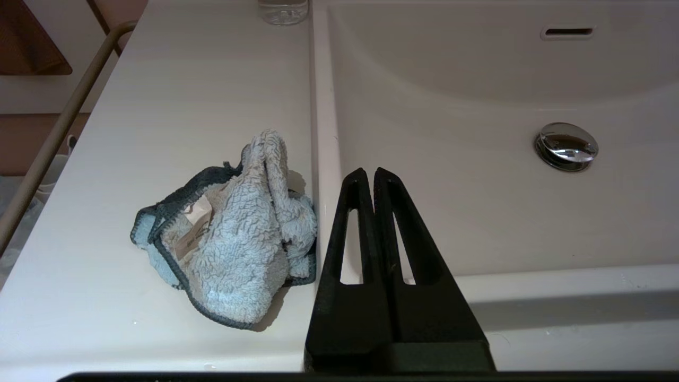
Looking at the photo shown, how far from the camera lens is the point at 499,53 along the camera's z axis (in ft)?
1.417

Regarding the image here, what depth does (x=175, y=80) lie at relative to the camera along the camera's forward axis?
38.6 cm

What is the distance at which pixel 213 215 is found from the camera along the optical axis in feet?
0.710

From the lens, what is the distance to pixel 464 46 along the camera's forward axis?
42.5 cm

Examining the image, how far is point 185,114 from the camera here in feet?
1.164

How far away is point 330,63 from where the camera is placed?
318mm

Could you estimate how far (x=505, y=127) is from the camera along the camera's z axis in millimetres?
419

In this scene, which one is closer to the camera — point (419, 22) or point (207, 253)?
point (207, 253)

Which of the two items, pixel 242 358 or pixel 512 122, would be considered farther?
pixel 512 122

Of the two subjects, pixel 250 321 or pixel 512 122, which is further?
pixel 512 122

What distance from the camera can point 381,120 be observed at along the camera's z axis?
395 millimetres

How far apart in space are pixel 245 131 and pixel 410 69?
0.228 metres

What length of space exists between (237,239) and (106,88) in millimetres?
297

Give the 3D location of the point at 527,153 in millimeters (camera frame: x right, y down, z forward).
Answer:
(212, -49, 389)

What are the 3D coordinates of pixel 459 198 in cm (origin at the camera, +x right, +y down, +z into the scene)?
(11.7, 0.2, 34.0)

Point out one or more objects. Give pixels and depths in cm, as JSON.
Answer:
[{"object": "counter", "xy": [185, 90], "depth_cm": 37.6}, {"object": "towel", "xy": [233, 233], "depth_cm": 19.9}, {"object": "sink basin", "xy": [477, 175], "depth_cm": 36.5}]

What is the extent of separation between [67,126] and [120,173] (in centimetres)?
15.0

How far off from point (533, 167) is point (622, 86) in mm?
194
